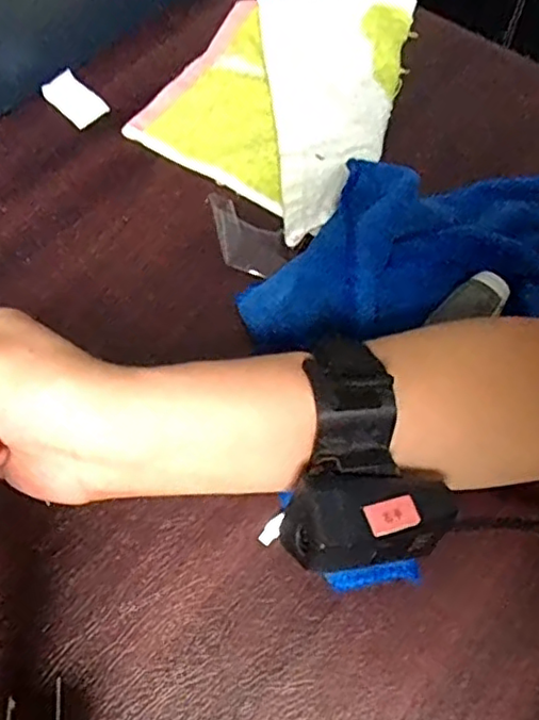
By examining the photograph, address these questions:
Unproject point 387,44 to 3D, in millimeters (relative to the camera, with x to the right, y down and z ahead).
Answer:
(90, -242, 517)

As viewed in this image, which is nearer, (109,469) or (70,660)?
(109,469)

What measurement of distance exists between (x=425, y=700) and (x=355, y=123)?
36.7 cm

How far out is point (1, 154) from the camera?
1.608 ft

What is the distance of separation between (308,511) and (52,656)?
0.161 m

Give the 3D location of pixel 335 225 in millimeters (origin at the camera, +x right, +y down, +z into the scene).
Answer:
(38, -78, 388)

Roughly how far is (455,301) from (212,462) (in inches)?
6.70

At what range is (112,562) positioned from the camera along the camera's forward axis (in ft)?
1.124

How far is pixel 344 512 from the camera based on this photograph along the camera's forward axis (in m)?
0.256

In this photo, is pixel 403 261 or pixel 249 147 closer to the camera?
pixel 403 261

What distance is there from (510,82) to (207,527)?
467mm

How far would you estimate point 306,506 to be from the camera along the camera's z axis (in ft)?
0.840

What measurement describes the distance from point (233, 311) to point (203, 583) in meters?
0.164

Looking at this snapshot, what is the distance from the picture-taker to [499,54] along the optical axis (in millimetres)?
565

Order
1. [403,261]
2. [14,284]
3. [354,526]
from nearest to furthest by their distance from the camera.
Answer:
[354,526], [403,261], [14,284]

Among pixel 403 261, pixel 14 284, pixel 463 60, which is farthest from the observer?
pixel 463 60

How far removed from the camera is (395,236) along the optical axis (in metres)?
0.382

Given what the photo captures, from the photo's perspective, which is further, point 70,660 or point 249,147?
point 249,147

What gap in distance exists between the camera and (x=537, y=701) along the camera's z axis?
0.317 metres

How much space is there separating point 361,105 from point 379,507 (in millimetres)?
331

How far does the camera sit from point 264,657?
319mm

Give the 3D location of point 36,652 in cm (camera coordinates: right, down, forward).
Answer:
(-11.3, 14.2, 32.0)

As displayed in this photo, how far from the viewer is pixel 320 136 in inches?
18.66
